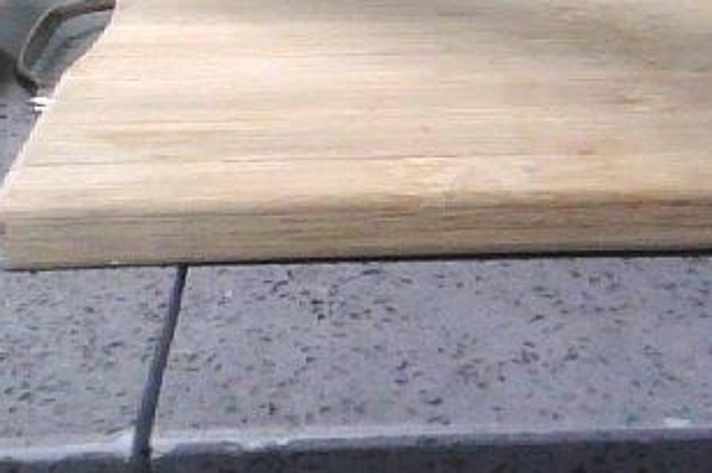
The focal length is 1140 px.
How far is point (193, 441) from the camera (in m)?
0.207
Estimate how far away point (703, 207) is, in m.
0.257
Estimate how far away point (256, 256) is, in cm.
25.7
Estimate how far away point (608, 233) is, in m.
0.259
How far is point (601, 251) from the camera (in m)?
0.260
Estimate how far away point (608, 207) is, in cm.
25.6
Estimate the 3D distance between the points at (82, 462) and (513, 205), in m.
0.105
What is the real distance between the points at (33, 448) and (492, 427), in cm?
8.3
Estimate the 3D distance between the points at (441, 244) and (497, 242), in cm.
1.3
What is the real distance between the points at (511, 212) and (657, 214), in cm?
3.3
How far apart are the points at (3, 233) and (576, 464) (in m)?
0.132
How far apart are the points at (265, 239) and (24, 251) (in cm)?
5.3
